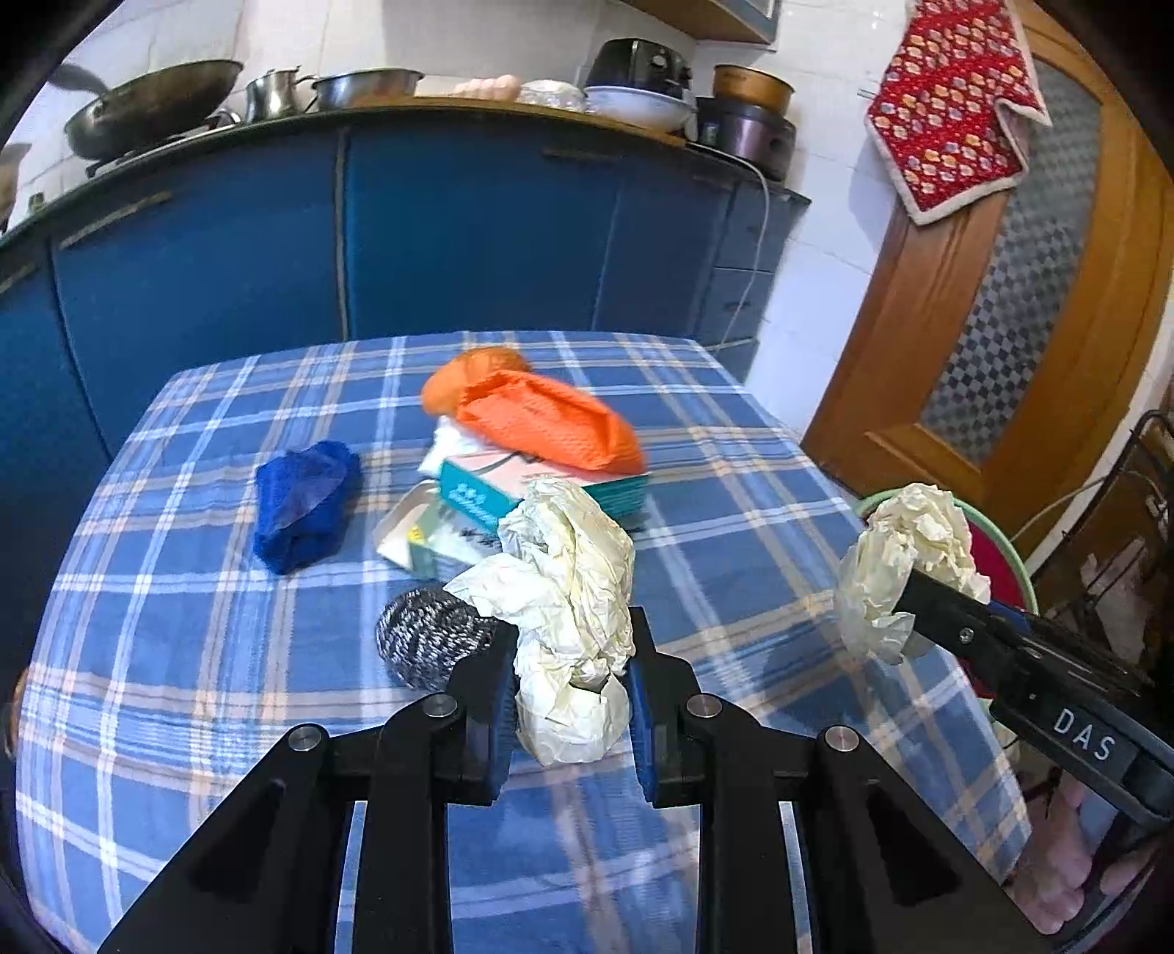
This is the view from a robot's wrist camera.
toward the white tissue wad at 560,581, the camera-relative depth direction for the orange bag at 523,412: closer
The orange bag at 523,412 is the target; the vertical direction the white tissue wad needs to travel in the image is up.
